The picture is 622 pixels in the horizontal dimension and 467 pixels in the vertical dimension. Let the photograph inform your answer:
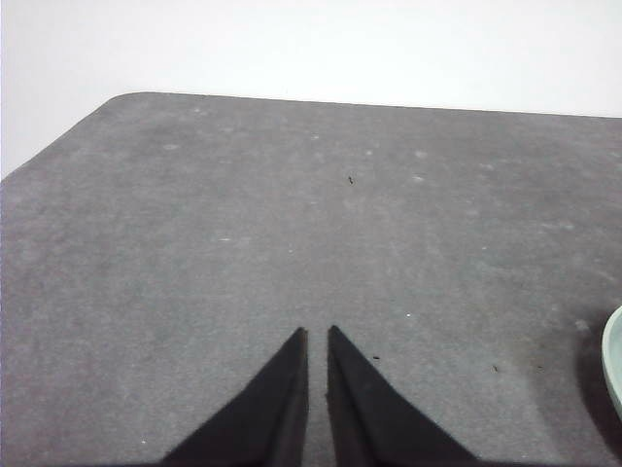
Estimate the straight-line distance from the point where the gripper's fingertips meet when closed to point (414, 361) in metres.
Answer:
0.17

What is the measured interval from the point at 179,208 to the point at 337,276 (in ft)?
0.56

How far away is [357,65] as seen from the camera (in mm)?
684

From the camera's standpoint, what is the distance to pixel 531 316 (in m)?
0.31

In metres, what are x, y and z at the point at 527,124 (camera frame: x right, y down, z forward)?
(0.317, -0.167, 0.674)

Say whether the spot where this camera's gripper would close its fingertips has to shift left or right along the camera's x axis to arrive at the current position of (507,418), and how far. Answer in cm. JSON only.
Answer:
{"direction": "right", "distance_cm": 10.2}

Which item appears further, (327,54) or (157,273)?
(327,54)

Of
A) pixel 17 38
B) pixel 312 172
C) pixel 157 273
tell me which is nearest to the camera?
pixel 157 273

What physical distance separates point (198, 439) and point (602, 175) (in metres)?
0.59

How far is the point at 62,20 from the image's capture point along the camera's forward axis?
0.64 meters

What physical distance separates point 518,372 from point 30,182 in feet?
1.51

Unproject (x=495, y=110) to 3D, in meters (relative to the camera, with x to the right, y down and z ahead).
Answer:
(0.289, -0.202, 0.725)

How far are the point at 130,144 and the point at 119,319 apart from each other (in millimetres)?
306

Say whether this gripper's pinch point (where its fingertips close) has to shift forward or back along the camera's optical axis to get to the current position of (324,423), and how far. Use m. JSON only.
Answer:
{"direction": "forward", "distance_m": 0.110}

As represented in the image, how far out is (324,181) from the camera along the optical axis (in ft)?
1.56

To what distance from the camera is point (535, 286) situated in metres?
0.34

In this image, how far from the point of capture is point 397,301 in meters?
0.32

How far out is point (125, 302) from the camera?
0.30 m

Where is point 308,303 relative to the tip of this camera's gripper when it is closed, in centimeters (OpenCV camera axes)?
(-0.8, 1.9, 18.9)

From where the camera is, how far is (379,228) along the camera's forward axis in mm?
402

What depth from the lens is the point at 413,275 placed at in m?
0.34

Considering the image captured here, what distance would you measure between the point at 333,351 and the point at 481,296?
25.3 centimetres

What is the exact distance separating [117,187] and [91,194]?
24 mm

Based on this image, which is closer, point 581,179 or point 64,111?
point 581,179

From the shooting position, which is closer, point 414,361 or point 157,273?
point 414,361

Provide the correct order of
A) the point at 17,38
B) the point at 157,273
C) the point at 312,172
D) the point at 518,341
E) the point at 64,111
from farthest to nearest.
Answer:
the point at 64,111
the point at 17,38
the point at 312,172
the point at 157,273
the point at 518,341

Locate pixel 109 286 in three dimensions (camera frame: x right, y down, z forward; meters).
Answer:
(-0.149, 0.038, 0.316)
